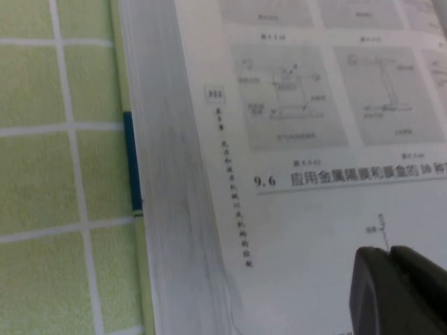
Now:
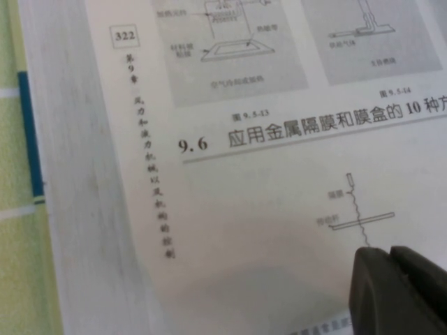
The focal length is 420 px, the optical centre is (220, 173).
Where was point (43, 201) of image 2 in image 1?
[141, 214]
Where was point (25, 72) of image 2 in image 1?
[129, 113]
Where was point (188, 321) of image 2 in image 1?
[250, 321]
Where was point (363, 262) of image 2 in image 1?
on the gripper
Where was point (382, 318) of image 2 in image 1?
on the gripper
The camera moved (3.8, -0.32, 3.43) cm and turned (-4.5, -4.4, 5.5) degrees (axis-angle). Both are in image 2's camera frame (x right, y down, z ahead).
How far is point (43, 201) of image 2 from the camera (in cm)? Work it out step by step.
Same point in image 1: (141, 214)
Lens distortion: small
With the camera's turn undone = (141, 214) rotated by (4.5, 4.4, -5.5) degrees = (177, 186)
Disparity in x = 177 − 43 = 134 px
Pixels from centre = 177 − 220 = -43 px
Depth = (focal length × move right − pixels from centre × move ahead) / disparity = (420 × 3.8 − (-43) × 3.43) / 134 = (1596 − (-147.49)) / 134 = 1743.49 / 134 = 13.0 cm
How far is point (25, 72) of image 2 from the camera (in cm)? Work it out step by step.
Same point in image 1: (129, 113)
Lens distortion: small
With the camera's turn undone = (129, 113) rotated by (4.5, 4.4, -5.5) degrees = (154, 88)
Disparity in x = 154 − 25 = 129 px
Pixels from centre = 154 − 220 = -66 px
Depth = (focal length × move right − pixels from centre × move ahead) / disparity = (420 × 3.8 − (-66) × 3.43) / 129 = (1596 − (-226.38)) / 129 = 1822.38 / 129 = 14.1 cm
